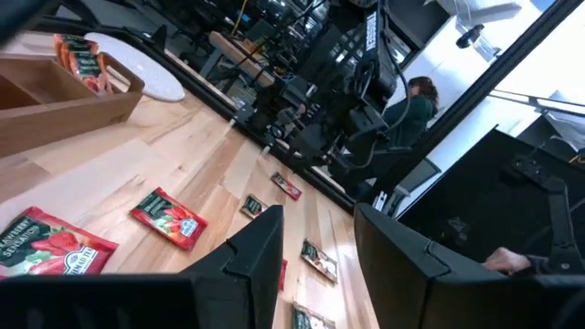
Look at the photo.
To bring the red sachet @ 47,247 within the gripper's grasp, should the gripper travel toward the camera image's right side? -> no
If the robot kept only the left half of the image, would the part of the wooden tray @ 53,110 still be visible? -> yes
